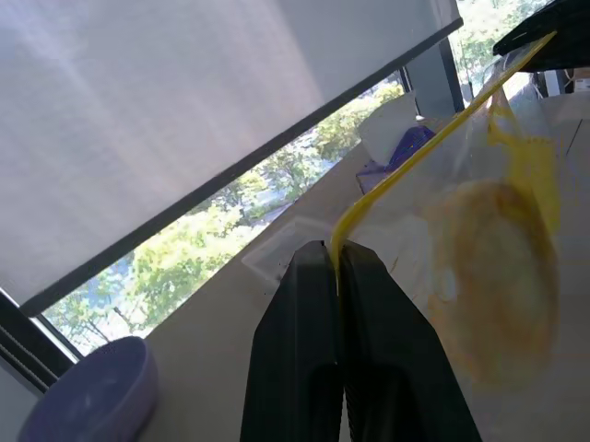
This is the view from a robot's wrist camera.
Which is nearer to the camera, would you say: the point at (232, 105) or the point at (115, 223)?
the point at (115, 223)
The point at (112, 99): less than 100 centimetres from camera?
yes
Can you tell how far the point at (182, 307) is from the camera?
56.3 centimetres
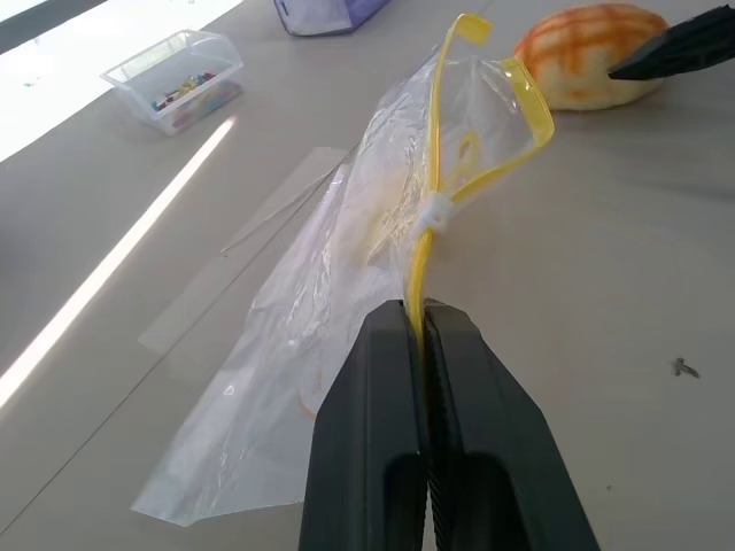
Which is nearer to the camera, would you say: the point at (298, 162) or the point at (155, 380)?
the point at (155, 380)
The point at (149, 262): less than 10 centimetres from camera?
no
Can you tell how far the point at (261, 102) is from the camera?
40.3 centimetres
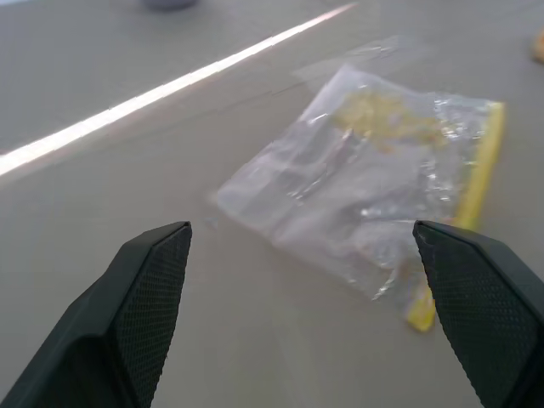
Which is nearer to the camera, would you say: the point at (498, 121) or the point at (483, 223)?
the point at (483, 223)
The point at (461, 110): less than 50 centimetres from camera?
yes
Can you tell how far the point at (285, 235) is from the camera?
20.6 centimetres
